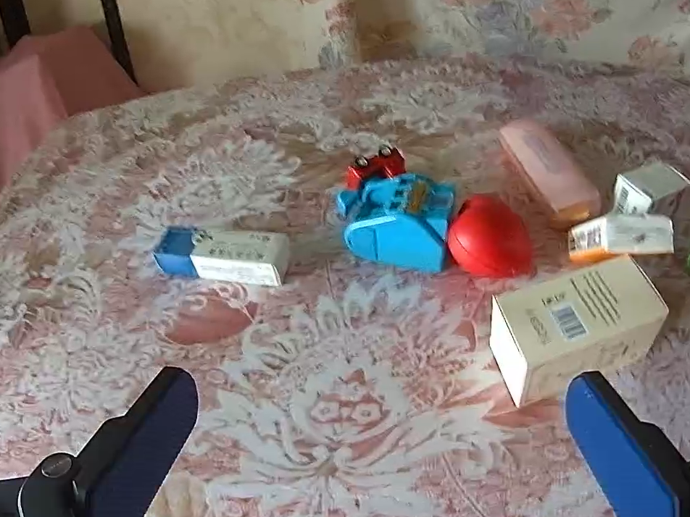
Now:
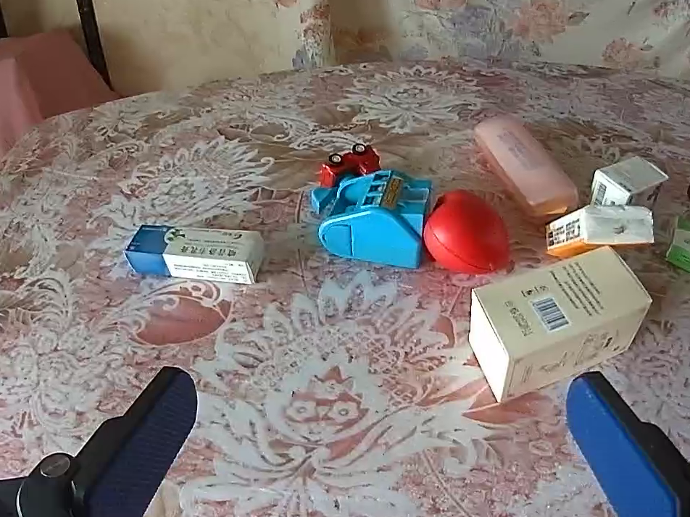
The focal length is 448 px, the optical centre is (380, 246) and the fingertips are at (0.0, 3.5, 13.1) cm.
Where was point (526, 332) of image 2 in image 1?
[544, 340]
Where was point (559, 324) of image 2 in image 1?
[576, 333]
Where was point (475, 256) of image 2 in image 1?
[498, 261]
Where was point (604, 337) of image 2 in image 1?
[621, 345]
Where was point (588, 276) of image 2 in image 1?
[606, 284]
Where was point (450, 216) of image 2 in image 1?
[473, 221]
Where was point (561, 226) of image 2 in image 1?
[582, 232]
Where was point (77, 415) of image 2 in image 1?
[105, 413]
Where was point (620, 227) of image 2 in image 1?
[640, 235]
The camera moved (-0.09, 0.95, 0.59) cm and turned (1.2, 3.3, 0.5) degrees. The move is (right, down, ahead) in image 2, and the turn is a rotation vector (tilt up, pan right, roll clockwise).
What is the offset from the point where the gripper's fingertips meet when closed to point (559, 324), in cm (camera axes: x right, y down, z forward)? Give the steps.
Same point in image 1: (576, 333)
Lens distortion: too large to triangulate
Estimated depth ≈ 21.8 cm
Right of the camera ≈ 9.3 cm
Down from the camera ≈ 4.1 cm
Offset = (right, down, depth) − fingertips = (9.3, 4.1, 21.8) − (0.0, 3.5, 13.1) = (9.3, 0.6, 8.7) cm
Between the fingers? no
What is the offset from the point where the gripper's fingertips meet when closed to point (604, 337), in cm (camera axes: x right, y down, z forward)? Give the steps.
Same point in image 1: (621, 345)
Lens distortion: too large to triangulate
Estimated depth ≈ 22.6 cm
Right of the camera ≈ 12.6 cm
Down from the camera ≈ 5.1 cm
Offset = (right, down, depth) − fingertips = (12.6, 5.1, 22.6) − (0.0, 3.5, 13.1) = (12.6, 1.6, 9.5) cm
Between the fingers? no
